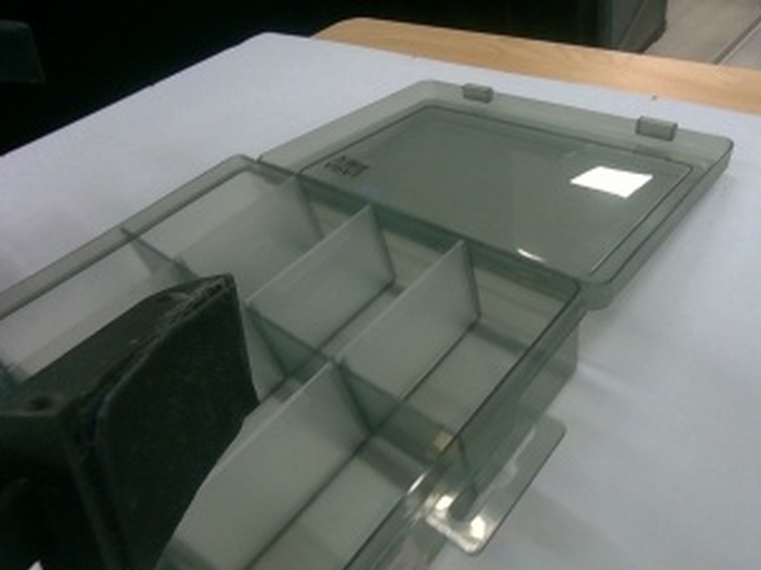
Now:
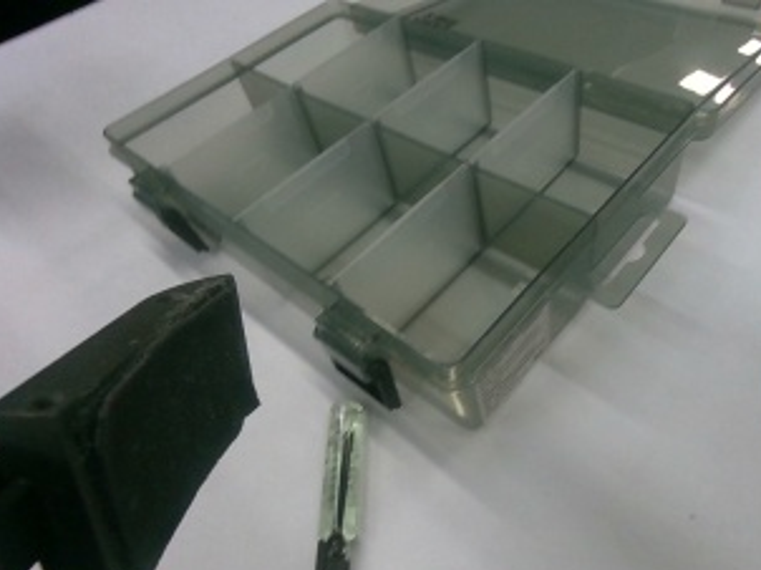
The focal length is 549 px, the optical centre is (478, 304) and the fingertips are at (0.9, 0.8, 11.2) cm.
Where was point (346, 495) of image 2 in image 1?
out of view
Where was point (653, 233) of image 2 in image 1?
[528, 447]
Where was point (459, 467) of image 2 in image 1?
out of view
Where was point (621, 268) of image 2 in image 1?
[487, 497]
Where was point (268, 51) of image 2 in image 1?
[161, 215]
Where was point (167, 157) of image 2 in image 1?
[27, 346]
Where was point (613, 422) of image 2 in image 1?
out of view
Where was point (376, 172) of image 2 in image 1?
[261, 349]
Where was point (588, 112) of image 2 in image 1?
[483, 274]
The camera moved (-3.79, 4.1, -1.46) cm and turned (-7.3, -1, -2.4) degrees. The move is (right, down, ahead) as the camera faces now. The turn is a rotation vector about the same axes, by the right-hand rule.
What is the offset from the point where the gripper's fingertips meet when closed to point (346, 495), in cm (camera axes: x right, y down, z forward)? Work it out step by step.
Match in image 1: out of view, so can't triangulate
Estimated depth ≈ 15.7 cm
Right of the camera = (x - centre x) · depth / focal length = (346 - 478) · 15.7 / 549 = -3.8 cm
Down from the camera = (y - centre y) · depth / focal length = (495 - 304) · 15.7 / 549 = 5.5 cm
Offset = (right, down, depth) - fingertips = (-3.8, 5.5, 15.7) - (0.9, 0.8, 11.2) = (-4.7, 4.7, 4.5) cm
Would closing now pinch that exact spot? no
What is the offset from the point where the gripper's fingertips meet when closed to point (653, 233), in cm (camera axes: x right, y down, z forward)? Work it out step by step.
Match in image 1: (528, 447)
Lens distortion: small
With the camera's turn undone = (528, 447) rotated by (7.3, 1, 2.4) degrees = (532, 377)
Disparity in y = 377 - 233 = 144 px
Pixels from centre = 377 - 304 = 73 px
Depth = (focal length · move down - pixels from centre · move ahead) / disparity = (549 · 4.1 - 73 · (-1.46)) / 144 = (2250.9 - (-106.58)) / 144 = 2357.48 / 144 = 16.4 cm
Right of the camera = (x - centre x) · depth / focal length = (653 - 478) · 16.4 / 549 = 5.2 cm
Down from the camera = (y - centre y) · depth / focal length = (233 - 304) · 16.4 / 549 = -2.1 cm
Offset = (right, down, depth) - fingertips = (5.2, -2.1, 16.4) - (0.9, 0.8, 11.2) = (4.3, -2.9, 5.2) cm
Would closing now pinch that exact spot? no
